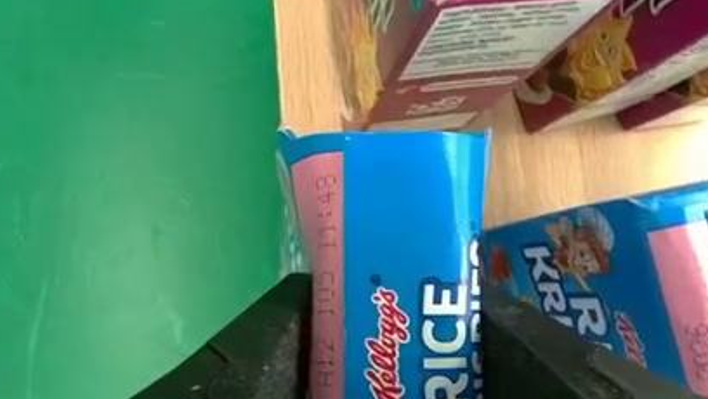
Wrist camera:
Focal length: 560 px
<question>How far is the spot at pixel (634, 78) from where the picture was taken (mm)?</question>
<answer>169 millimeters</answer>
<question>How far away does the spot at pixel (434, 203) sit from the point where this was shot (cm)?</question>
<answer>9.2 centimeters</answer>
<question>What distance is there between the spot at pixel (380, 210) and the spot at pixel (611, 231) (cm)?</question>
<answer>5.4 centimeters</answer>
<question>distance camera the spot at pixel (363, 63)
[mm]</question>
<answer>169 millimeters</answer>
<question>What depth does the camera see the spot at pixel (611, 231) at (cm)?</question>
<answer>11.6 centimeters</answer>
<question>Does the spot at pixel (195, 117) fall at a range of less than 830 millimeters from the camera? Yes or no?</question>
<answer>yes</answer>
